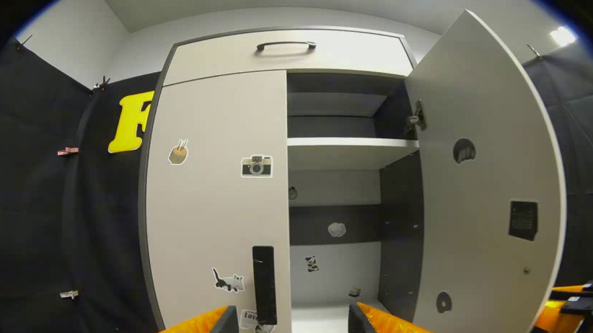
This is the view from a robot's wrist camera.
depth from camera for the black vertical handle located at <264, 285> 0.282 metres
Judging by depth only, is the double-door shoe cabinet located at <234, 59> nearer to the viewer than the cat sticker located at <227, 280>? Reply YES or NO. NO
How far is the double-door shoe cabinet located at <234, 59> located from the cat sticker located at <227, 280>? 0.469 metres
What's the depth to the white shelves located at <345, 145>? 0.410 metres
The black vertical handle located at <264, 285> to the point at <321, 316>, how far? 0.356 metres
